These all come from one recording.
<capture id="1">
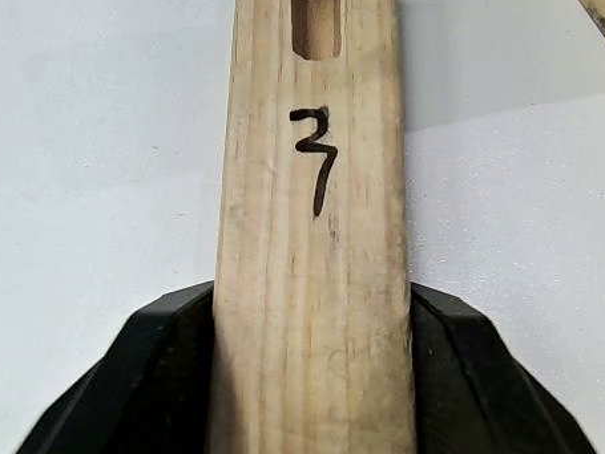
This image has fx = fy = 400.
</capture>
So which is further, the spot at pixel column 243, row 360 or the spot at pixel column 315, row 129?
spot at pixel column 315, row 129
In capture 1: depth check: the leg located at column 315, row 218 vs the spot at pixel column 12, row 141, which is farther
spot at pixel column 12, row 141
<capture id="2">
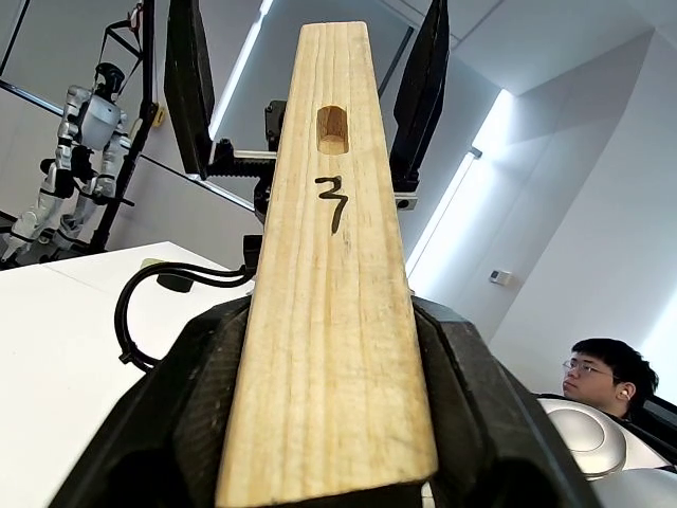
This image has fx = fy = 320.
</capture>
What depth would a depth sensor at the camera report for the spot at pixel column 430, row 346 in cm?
7.1
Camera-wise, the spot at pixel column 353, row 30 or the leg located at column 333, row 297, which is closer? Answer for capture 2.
leg located at column 333, row 297
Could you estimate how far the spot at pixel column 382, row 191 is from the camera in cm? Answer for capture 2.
10.2
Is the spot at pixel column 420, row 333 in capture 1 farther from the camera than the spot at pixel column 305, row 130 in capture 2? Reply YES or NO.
NO.
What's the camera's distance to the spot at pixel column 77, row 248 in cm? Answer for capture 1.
11.6
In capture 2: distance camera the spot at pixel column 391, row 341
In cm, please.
7.3
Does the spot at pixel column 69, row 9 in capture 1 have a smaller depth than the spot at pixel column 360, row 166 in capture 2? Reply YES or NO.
NO.
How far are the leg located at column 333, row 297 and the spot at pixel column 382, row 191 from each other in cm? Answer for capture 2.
4.2
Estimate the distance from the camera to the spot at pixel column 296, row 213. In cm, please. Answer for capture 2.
9.7
